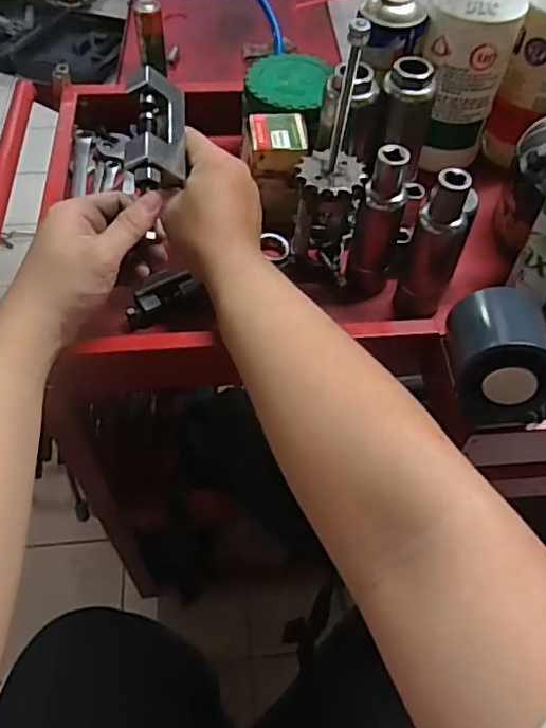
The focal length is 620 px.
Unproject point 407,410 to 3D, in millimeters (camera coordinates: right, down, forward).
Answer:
(73, 24, 340)

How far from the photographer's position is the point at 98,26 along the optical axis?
2154 mm

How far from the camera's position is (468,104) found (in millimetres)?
603

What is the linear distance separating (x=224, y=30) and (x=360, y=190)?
1609 mm

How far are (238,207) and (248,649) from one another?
0.793 meters

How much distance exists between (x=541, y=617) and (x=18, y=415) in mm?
305

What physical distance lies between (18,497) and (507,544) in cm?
27.1

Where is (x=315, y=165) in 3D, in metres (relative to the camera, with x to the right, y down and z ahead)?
(0.035, -0.164, 0.504)

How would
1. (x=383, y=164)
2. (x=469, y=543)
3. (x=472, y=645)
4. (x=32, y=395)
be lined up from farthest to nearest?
1. (x=383, y=164)
2. (x=32, y=395)
3. (x=469, y=543)
4. (x=472, y=645)

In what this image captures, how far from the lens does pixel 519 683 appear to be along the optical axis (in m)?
0.239

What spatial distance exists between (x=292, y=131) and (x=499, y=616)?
442mm

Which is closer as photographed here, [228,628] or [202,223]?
[202,223]

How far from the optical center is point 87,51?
2031 mm

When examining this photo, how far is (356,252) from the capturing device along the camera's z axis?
54.4cm

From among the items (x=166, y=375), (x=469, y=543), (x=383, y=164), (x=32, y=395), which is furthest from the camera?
(x=166, y=375)

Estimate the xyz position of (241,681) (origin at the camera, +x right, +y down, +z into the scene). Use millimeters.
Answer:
(-49, 490, 1010)

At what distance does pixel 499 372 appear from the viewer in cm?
36.7

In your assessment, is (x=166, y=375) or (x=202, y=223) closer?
(x=202, y=223)

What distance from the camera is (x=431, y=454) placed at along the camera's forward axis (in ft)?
1.032

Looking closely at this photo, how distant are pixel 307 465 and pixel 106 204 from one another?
242mm

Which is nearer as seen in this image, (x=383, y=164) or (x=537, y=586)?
(x=537, y=586)

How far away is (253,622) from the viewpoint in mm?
1044

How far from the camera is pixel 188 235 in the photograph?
48.2 centimetres
